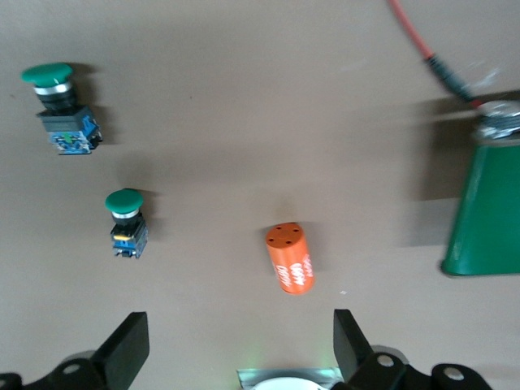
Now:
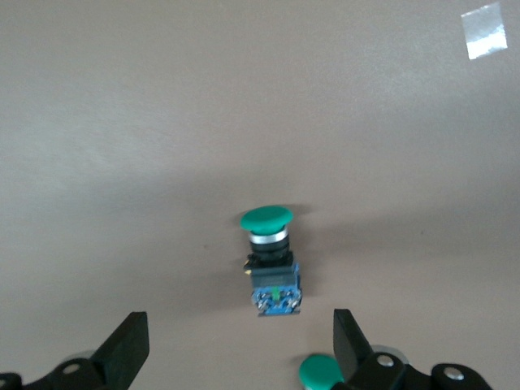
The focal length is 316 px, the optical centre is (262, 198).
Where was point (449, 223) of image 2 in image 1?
[211, 90]
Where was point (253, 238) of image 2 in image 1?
[36, 90]
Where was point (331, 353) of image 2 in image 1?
[136, 188]
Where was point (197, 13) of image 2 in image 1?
out of view
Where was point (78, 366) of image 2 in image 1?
on the gripper
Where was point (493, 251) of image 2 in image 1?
[247, 116]
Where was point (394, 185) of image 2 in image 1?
[161, 52]
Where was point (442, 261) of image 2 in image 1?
[209, 121]
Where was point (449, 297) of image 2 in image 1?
[217, 151]
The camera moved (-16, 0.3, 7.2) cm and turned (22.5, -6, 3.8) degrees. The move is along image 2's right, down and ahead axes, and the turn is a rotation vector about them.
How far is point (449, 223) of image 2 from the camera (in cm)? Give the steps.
Same point in image 1: (211, 90)
Lens distortion: small
Without the rotation = (211, 90) rotated by (-22.5, 6, -3.8) degrees = (244, 221)
Shift in x = 244 - 449 = -205 px
Pixels from centre = 244 - 262 = -18 px
Depth = (focal length · move right - pixels from centre · move ahead) / shift = (316 · (-16) - (-18) · 7.2) / (-205) = (-5056 - (-129.6)) / (-205) = -4926.4 / (-205) = 24.0 cm
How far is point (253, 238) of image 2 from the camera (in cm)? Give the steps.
Same point in image 1: (36, 90)
Lens distortion: small
Without the rotation = (36, 90) rotated by (-22.5, 6, -3.8) degrees = (89, 233)
Shift in x = 89 - 253 = -164 px
Pixels from centre = 89 - 262 = -173 px
Depth = (focal length · move right - pixels from centre · move ahead) / shift = (316 · (-16) - (-173) · 7.2) / (-164) = (-5056 - (-1245.6)) / (-164) = -3810.4 / (-164) = 23.2 cm
